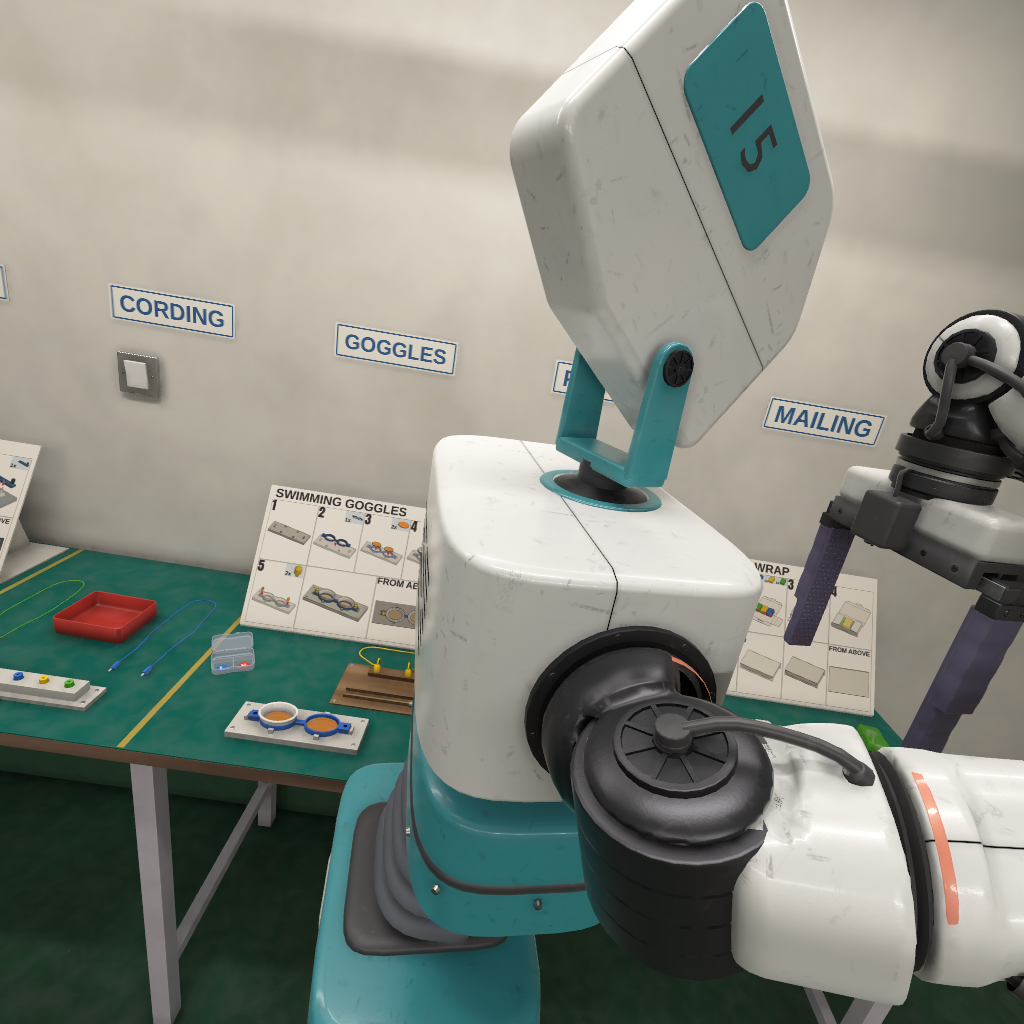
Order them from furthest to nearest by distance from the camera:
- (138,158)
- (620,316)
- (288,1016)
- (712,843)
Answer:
1. (288,1016)
2. (138,158)
3. (620,316)
4. (712,843)

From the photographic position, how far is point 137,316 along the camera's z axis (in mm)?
1151

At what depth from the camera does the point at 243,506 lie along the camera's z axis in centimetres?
129.0

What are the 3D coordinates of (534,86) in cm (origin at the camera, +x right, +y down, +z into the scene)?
(4.1, -78.1, 100.6)

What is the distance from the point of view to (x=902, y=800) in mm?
213

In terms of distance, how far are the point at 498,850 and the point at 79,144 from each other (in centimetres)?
141.5

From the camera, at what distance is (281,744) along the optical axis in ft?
2.843

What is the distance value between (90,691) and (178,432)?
1.917ft

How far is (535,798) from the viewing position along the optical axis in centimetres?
34.2

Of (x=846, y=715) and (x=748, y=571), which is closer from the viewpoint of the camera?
(x=748, y=571)

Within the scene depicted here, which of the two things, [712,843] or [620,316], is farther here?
[620,316]

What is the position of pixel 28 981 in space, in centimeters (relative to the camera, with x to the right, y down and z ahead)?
(-100.0, 97.1, 113.3)

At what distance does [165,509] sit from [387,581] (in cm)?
58.7

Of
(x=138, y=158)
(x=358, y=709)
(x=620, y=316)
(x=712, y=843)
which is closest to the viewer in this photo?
(x=712, y=843)

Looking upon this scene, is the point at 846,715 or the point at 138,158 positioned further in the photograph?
the point at 846,715

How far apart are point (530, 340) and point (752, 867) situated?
1072mm

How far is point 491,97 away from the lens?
3.322 ft

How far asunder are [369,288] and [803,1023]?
1.940m

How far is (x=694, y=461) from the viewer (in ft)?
4.048

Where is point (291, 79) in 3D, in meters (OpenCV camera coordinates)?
(-0.406, -0.797, 1.009)

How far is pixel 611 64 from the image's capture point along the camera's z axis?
30.0cm

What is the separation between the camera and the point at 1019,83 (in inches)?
39.00

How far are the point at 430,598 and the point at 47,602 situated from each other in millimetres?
1165
